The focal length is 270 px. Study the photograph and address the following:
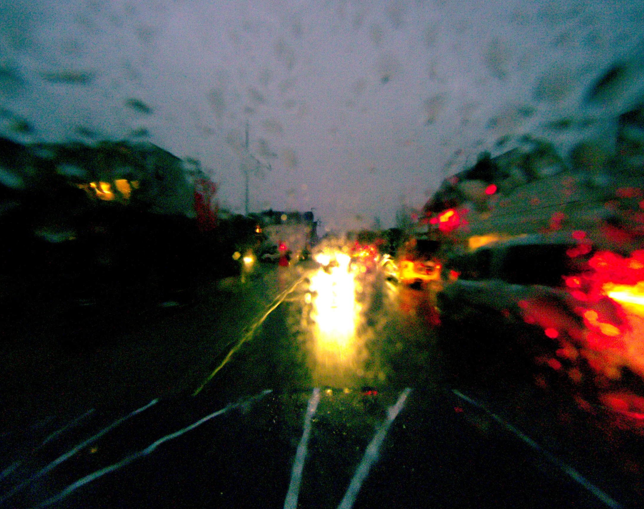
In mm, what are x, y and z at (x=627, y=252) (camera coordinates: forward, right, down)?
(2550, 2807, -14)

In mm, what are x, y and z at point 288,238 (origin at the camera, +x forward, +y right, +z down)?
(47904, -6158, -2899)

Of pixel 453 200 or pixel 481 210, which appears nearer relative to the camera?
pixel 481 210

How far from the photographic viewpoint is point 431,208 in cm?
3421

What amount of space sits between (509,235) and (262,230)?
40610 mm

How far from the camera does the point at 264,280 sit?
49.0 feet

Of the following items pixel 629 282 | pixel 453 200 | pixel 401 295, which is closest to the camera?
pixel 629 282

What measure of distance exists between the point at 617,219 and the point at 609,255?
10247 millimetres

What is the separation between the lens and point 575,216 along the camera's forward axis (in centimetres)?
1091

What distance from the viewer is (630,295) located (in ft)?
8.04

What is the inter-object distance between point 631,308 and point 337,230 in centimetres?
5288

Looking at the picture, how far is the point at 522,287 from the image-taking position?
3.93 m

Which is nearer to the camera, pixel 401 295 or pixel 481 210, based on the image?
pixel 401 295

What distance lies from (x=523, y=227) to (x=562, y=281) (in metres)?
11.6

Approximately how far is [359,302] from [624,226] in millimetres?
9456

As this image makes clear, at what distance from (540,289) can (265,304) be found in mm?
6888

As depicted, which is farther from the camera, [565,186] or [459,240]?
[459,240]

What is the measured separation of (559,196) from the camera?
11.9 metres

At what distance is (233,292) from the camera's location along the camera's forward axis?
35.0ft

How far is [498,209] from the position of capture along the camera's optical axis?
16123 mm

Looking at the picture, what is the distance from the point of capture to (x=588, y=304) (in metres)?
2.64

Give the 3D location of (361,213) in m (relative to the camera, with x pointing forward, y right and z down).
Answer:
(48.58, 6.93, -7.30)

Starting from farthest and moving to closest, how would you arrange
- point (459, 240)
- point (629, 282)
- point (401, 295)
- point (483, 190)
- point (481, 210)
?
point (483, 190) > point (459, 240) > point (481, 210) > point (401, 295) > point (629, 282)
